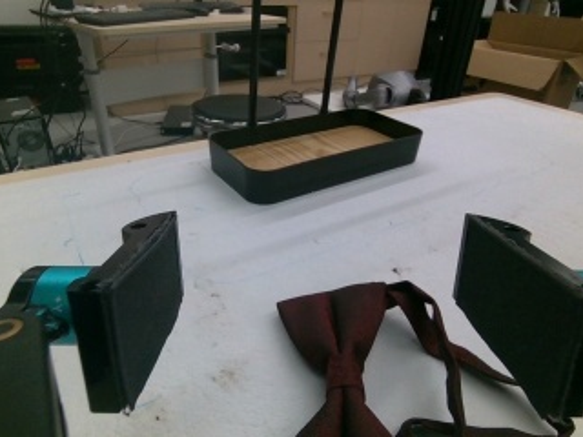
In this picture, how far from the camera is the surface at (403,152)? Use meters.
Somewhere near 0.387 m.

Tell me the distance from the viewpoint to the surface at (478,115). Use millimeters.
About 560 mm.

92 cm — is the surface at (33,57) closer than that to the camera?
no

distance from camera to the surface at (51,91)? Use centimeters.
232.0 cm from the camera.

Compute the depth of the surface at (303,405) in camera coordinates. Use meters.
About 0.173 m.

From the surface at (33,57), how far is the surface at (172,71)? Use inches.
My estimate is 39.6 in.

